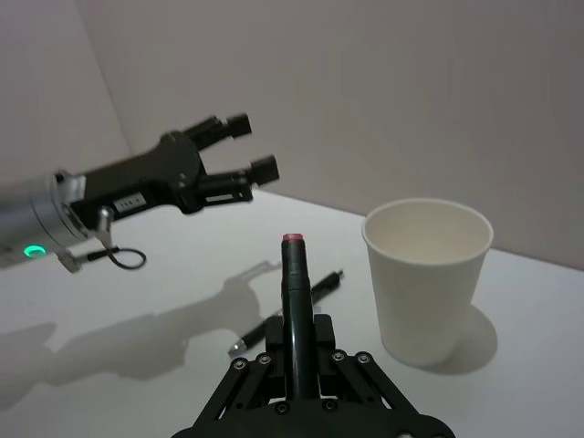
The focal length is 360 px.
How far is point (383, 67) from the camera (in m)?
0.383
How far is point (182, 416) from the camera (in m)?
0.275
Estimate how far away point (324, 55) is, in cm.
42.2
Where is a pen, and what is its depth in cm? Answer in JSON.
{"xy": [329, 283], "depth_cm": 37.4}
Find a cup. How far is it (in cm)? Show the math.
Pixel: (429, 245)
Endpoints: (389, 351), (438, 199)
Apparent size = √((438 − 389)² + (351 − 199)²) = 160 px
True size ≈ 13.1 cm
Depth = focal length × true size / apparent size = 360 × 13.1 / 160 = 29.5 cm
